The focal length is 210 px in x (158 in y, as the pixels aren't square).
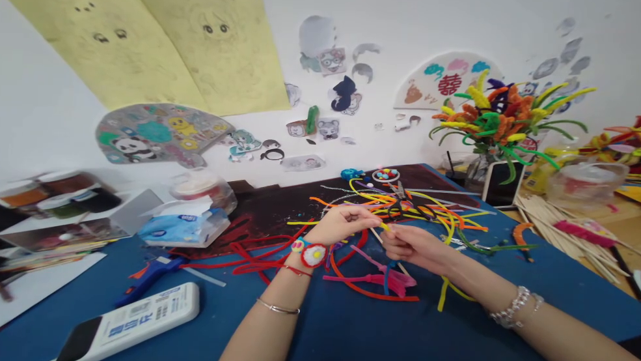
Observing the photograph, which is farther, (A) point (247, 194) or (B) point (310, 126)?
(A) point (247, 194)

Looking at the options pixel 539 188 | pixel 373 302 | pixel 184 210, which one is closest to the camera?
pixel 373 302

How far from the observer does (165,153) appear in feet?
2.00

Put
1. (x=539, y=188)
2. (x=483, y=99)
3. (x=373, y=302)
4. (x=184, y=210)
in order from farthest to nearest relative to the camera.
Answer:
(x=539, y=188) > (x=184, y=210) > (x=483, y=99) > (x=373, y=302)

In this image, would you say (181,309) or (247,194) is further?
(247,194)

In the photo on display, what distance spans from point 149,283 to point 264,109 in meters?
0.53

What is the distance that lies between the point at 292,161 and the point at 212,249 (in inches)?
14.38

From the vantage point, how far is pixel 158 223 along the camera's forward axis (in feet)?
1.55

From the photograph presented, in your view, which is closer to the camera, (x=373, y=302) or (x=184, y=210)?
(x=373, y=302)

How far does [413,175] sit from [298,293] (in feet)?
1.73

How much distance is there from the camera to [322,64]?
48.6 cm

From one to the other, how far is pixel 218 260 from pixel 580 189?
83.3cm

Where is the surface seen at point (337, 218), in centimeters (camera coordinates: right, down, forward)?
(2.8, 7.7, 31.5)

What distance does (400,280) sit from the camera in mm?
317

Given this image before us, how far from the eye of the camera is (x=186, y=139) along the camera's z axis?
0.58m

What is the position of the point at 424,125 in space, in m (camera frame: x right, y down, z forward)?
(0.328, -0.230, 0.615)

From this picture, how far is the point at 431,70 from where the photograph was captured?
51.6 cm

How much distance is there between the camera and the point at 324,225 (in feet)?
1.04

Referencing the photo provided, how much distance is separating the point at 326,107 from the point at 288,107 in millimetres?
100

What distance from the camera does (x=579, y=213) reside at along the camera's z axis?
0.46 m

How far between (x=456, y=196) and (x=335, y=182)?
34.6 cm

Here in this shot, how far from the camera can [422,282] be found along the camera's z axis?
320 millimetres

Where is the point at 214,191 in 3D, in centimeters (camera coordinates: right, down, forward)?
(-24.8, 3.4, 51.9)
